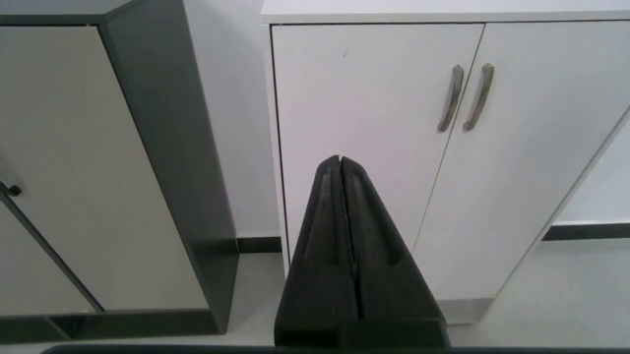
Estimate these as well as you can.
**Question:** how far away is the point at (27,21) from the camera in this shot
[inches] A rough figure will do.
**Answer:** 14

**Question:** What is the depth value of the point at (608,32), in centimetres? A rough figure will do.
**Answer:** 38

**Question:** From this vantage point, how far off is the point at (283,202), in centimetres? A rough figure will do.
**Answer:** 53

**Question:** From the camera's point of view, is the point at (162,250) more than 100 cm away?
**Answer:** no

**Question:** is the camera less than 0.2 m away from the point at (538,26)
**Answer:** no

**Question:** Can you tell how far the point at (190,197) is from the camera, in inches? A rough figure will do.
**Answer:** 24

